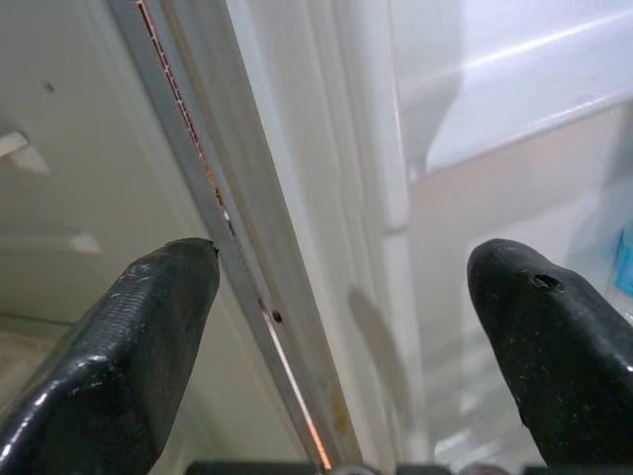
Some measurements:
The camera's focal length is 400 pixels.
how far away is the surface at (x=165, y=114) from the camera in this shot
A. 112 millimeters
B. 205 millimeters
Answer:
B
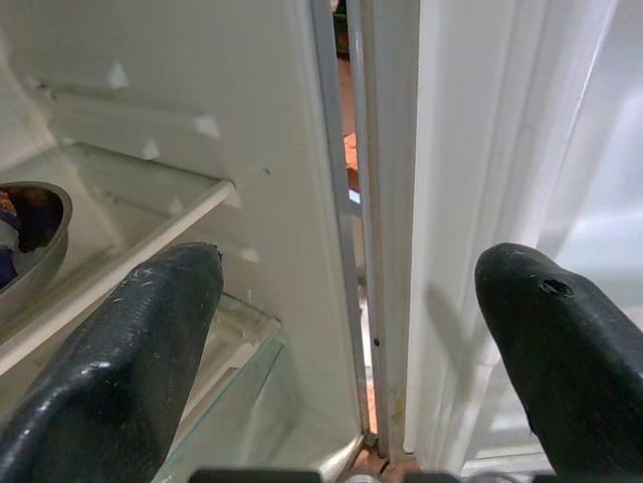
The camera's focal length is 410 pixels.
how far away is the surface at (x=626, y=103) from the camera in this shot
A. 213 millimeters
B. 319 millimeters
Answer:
A
